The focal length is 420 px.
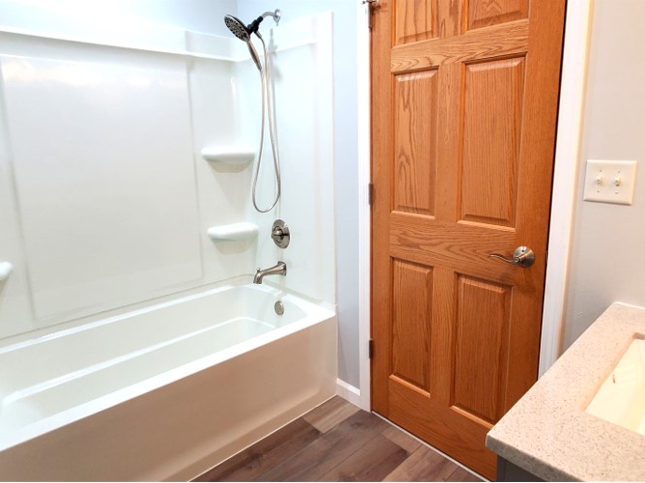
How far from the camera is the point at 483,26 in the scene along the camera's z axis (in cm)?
137

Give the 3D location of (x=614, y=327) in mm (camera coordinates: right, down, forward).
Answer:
(727, 215, 1015)

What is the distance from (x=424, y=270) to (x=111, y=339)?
1559 mm

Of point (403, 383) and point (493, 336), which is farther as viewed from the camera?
point (403, 383)

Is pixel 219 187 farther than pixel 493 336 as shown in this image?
Yes

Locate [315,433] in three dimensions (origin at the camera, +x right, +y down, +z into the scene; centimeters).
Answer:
(-3, 88, 195)

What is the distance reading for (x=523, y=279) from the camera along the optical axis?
139cm

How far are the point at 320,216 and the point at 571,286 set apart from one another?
120 cm

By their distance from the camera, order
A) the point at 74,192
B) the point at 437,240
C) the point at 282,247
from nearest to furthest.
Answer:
the point at 437,240, the point at 74,192, the point at 282,247

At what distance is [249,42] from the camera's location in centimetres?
217

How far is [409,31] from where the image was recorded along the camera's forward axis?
1.60m

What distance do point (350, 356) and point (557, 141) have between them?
54.5 inches

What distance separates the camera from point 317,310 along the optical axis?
220cm

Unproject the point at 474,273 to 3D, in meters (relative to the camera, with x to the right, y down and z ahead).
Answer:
(0.56, 0.12, 1.53)

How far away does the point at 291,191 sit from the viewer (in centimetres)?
228

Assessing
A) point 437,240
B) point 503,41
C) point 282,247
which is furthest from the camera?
point 282,247

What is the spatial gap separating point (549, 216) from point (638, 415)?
62cm

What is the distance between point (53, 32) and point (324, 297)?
5.52ft

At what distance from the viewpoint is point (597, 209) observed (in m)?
1.19

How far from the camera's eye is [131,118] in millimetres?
2144

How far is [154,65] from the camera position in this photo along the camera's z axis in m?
2.18

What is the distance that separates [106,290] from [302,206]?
41.6 inches

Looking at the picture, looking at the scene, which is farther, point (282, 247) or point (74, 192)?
point (282, 247)
